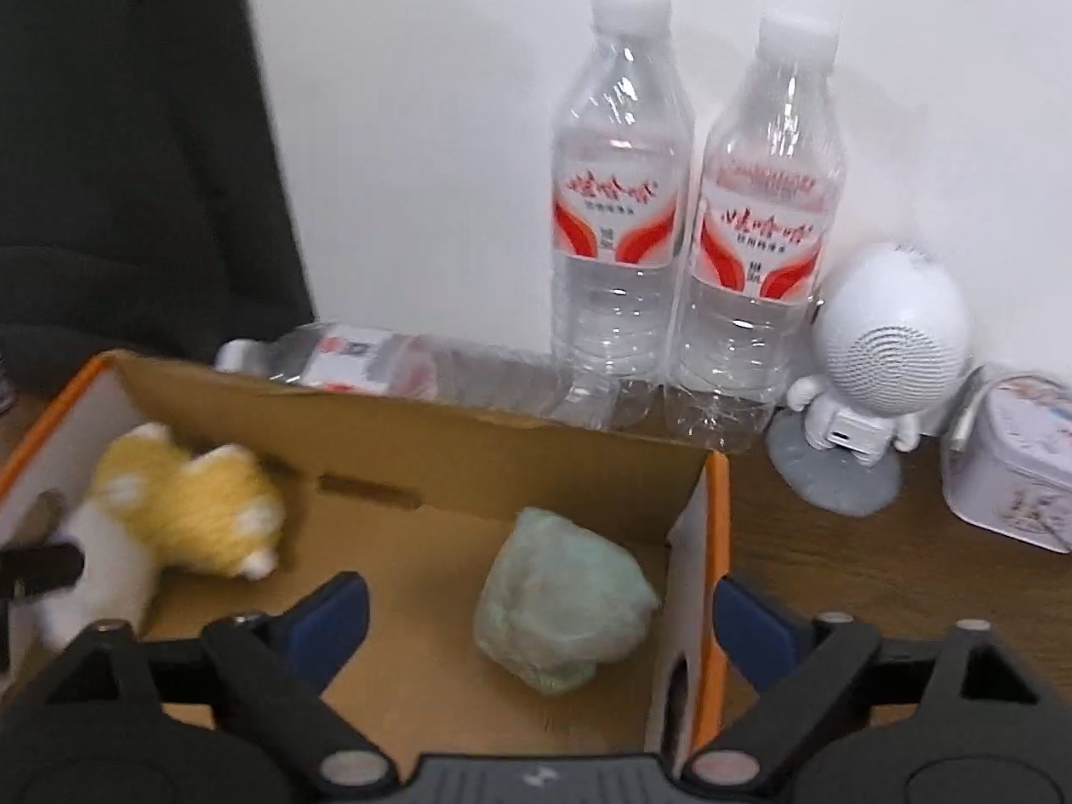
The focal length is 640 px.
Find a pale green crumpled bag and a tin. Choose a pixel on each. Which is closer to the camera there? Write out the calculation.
Pale green crumpled bag: pixel (560, 612), depth ≈ 22.1 cm
Tin: pixel (1036, 476), depth ≈ 26.5 cm
Depths: 22.1 < 26.5
Answer: pale green crumpled bag
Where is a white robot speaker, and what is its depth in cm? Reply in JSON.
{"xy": [883, 365], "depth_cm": 25.3}
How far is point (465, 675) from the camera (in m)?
0.25
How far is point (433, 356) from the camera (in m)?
0.30
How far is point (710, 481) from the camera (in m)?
0.24
